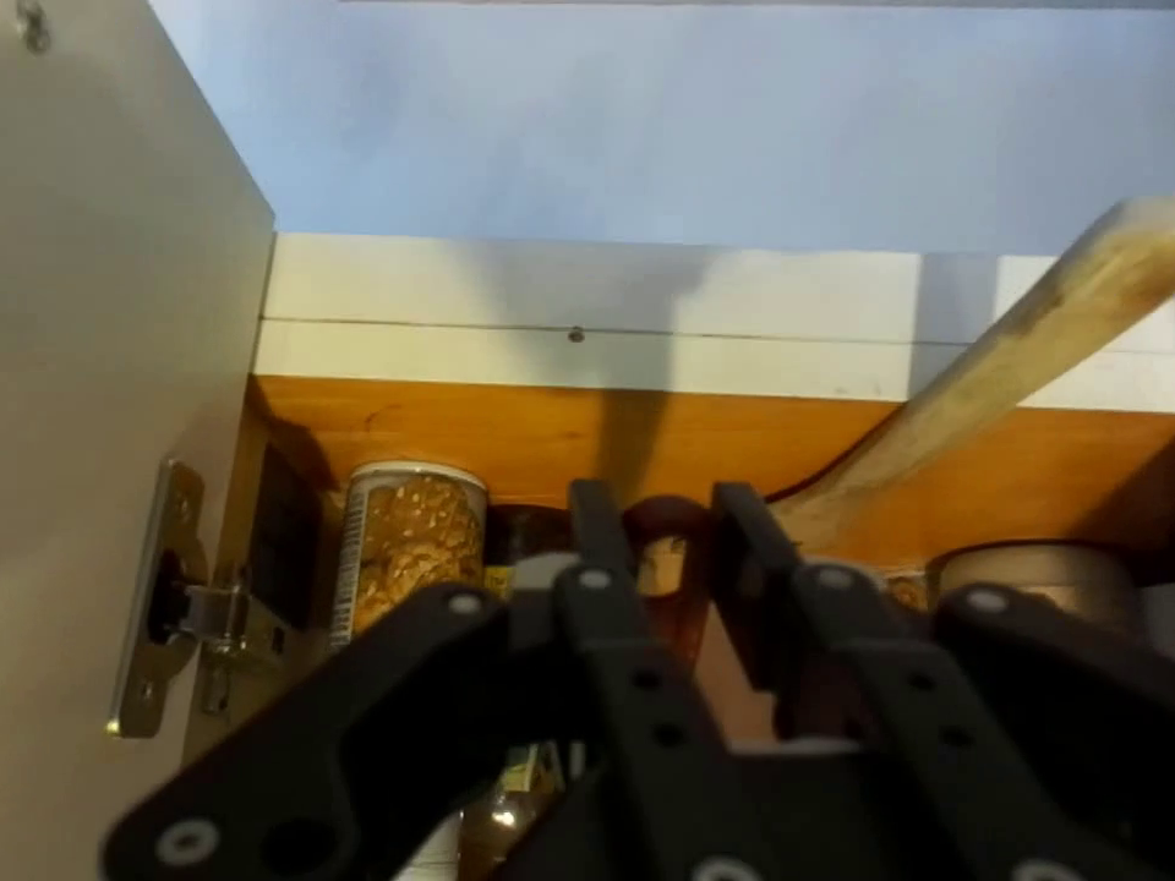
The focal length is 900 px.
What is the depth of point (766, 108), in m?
0.622
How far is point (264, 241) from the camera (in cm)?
26.3
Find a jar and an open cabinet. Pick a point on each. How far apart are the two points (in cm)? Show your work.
Jar: pixel (416, 531), depth ≈ 31.8 cm
Open cabinet: pixel (586, 453), depth ≈ 30.8 cm
Difference across the image ≈ 6.6 cm
Depth difference = 31.8 - 30.8 = 1.0 cm
Distance = √(difference across the image² + depth difference²) = √(6.6² + 1.0²) = 6.7 cm
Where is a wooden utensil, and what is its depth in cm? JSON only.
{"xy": [1018, 335], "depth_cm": 20.4}
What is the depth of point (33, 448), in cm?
15.7
